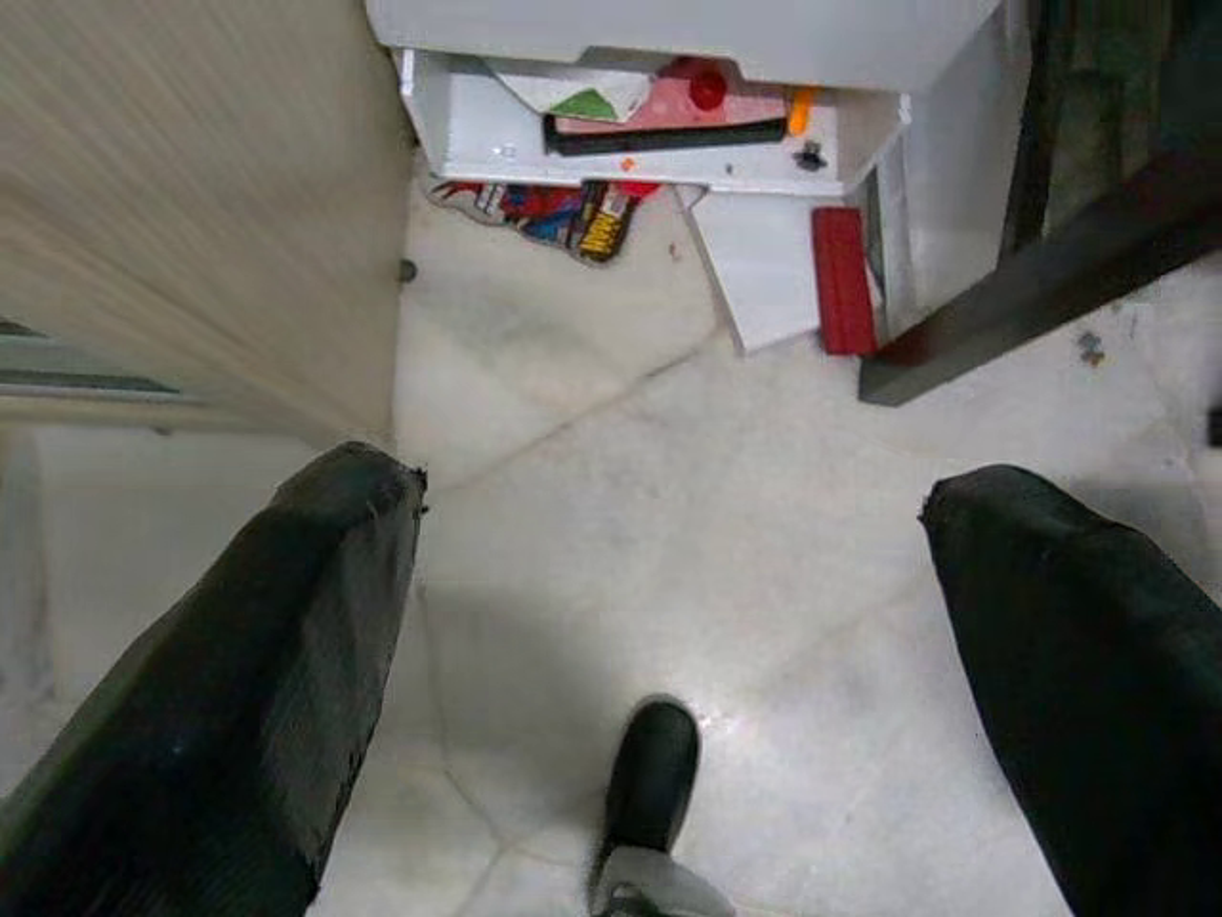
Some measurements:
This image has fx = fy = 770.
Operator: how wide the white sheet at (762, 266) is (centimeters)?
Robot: About 9.5cm, judging by the image.
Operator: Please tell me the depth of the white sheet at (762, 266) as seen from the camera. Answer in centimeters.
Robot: Approximately 69.3cm.
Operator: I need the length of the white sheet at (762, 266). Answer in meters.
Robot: Probably 0.140m.
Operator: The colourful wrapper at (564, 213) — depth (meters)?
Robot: Maybe 0.696m.
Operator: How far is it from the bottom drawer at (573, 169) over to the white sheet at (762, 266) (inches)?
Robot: 7.4in or so.
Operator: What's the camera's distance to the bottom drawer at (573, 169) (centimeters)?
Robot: Close to 65.9cm.
